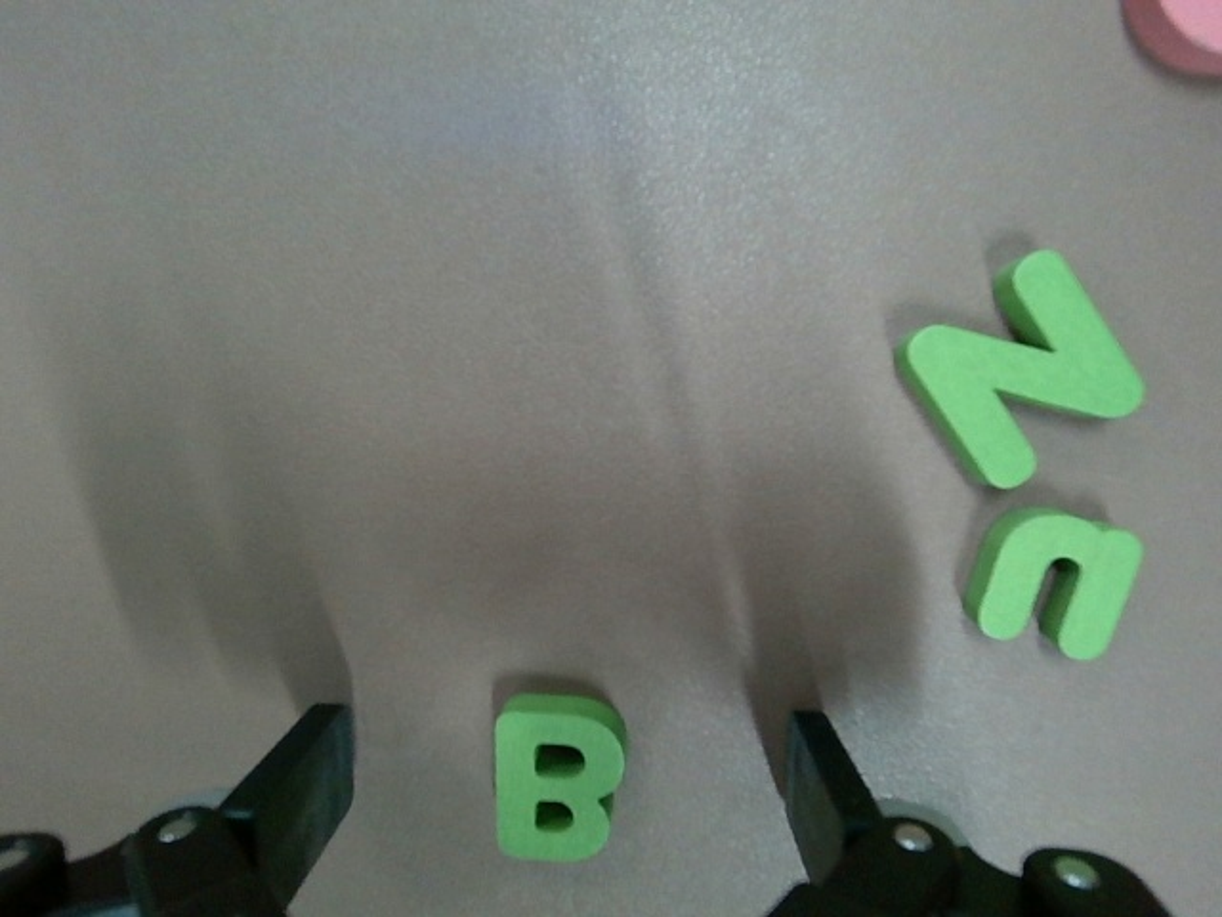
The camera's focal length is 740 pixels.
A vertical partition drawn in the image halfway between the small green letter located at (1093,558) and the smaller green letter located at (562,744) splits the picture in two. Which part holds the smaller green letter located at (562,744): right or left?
left
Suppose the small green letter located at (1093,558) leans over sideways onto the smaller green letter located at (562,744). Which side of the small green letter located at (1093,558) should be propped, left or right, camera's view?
left
